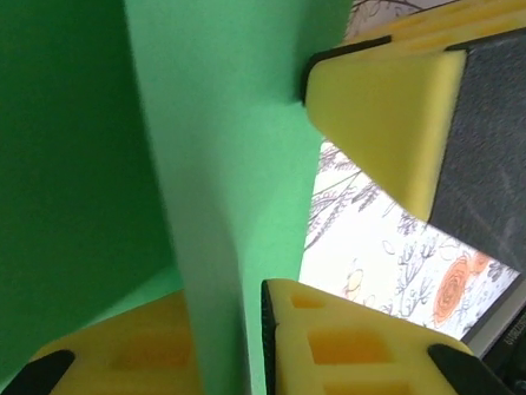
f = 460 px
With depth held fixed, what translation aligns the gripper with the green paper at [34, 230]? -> left: 3.9 cm and up: 1.9 cm
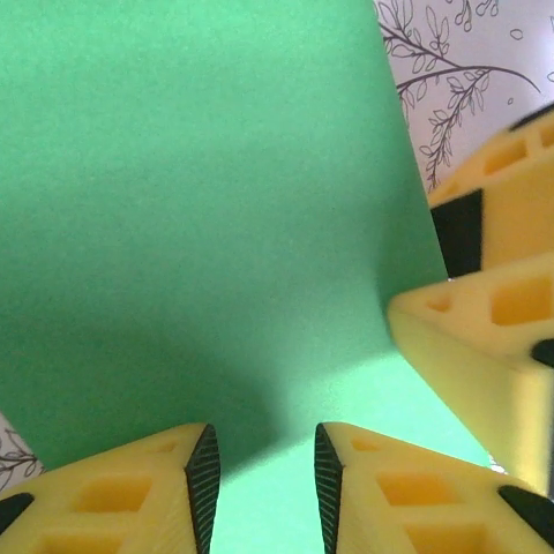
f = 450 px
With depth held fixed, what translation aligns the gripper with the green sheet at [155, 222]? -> left: 2.0 cm and up: 4.6 cm
